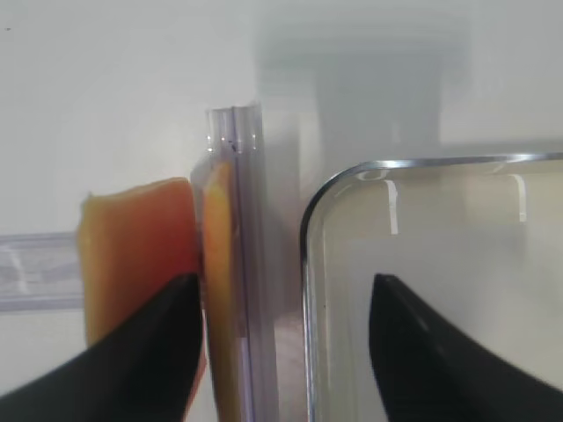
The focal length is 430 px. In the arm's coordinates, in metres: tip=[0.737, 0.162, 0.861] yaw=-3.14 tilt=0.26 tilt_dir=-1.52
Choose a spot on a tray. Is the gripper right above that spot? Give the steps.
Tray: pixel (468, 229)
Going straight down, the gripper lands at: (285, 236)
Error right in the image ~ 0.080 m
Error up in the image ~ 0.004 m
Image right, in the arm's axes = (cos(yaw), sin(yaw)) = (cos(-3.14), sin(-3.14)) = (-1.000, -0.002)
Image up, in the arm's axes = (-sin(yaw), cos(yaw)) = (0.002, -1.000)
Move = error right * image right + error up * image up = 0.080 * (-1.000, -0.002) + 0.004 * (0.002, -1.000) = (-0.080, -0.004) m
New position = tip + move = (0.737, 0.162) + (-0.080, -0.004) = (0.657, 0.158) m
Distance to move = sqrt((-0.080)**2 + (-0.004)**2) = 0.080 m
Lined up (within 0.02 m)? 0.080 >= 0.02, so no
